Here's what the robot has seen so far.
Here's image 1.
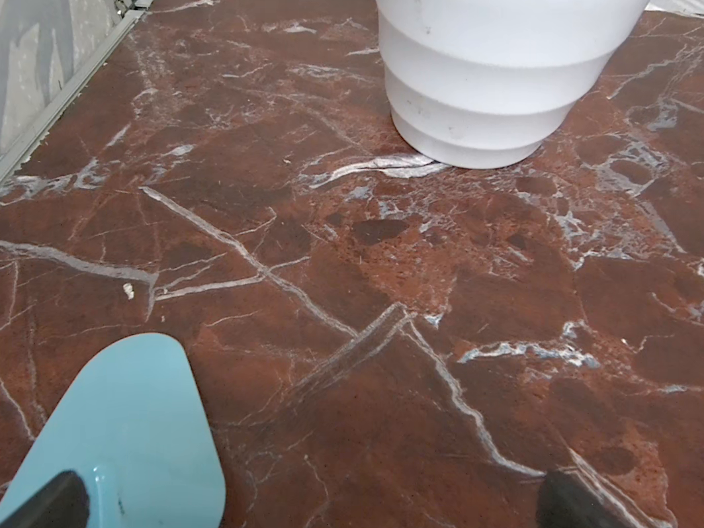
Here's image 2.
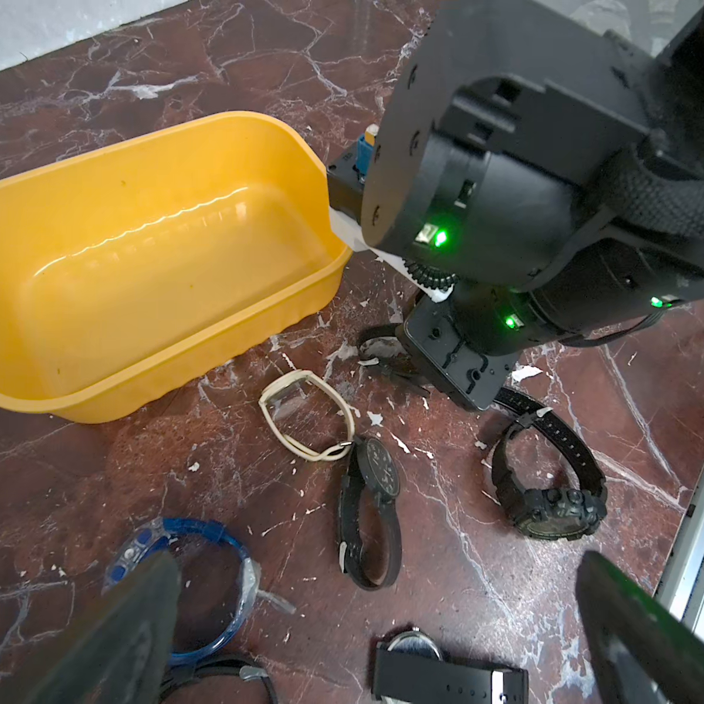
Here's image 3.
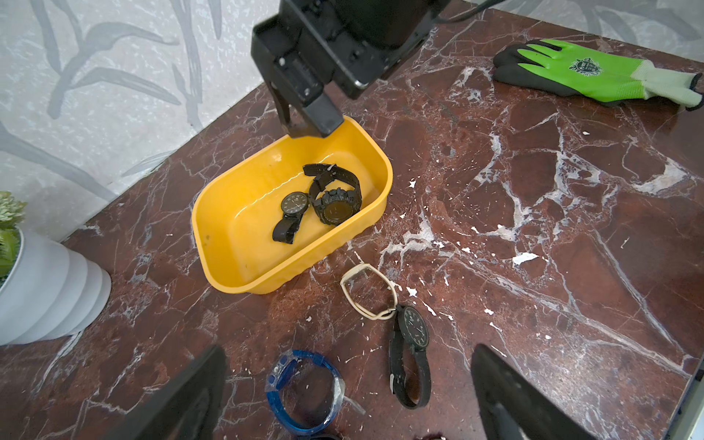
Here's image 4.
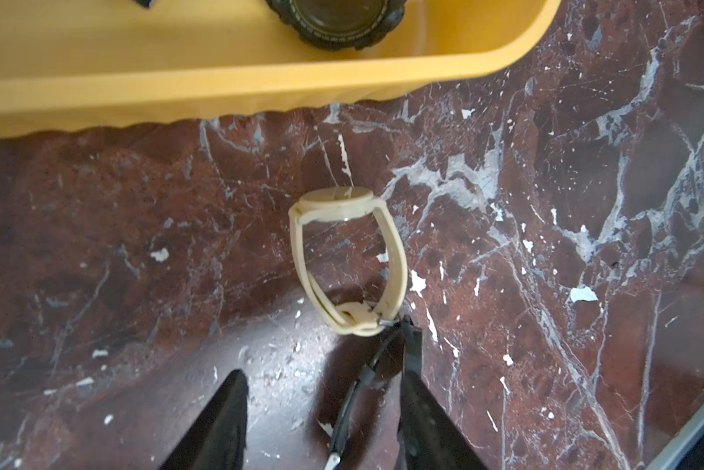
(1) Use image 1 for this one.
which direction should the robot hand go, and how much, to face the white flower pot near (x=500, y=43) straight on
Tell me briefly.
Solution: It needs 7.2 cm to the right and 7.5 cm up.
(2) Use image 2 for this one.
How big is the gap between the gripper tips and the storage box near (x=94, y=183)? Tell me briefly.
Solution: The fingertips are 32.5 cm from the storage box near (x=94, y=183).
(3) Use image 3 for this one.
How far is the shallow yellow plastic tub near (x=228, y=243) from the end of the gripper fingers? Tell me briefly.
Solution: Close to 31.0 cm.
